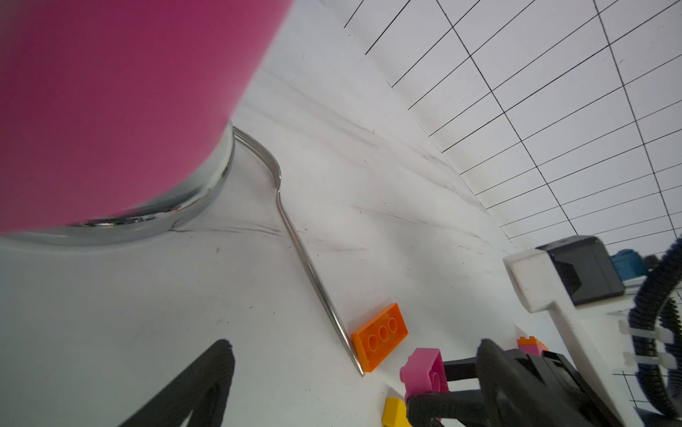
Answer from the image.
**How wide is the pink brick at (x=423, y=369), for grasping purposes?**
My estimate is 34 mm.

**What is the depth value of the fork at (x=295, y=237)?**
Depth: 205 mm.

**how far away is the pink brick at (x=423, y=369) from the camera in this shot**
Its depth is about 160 mm.

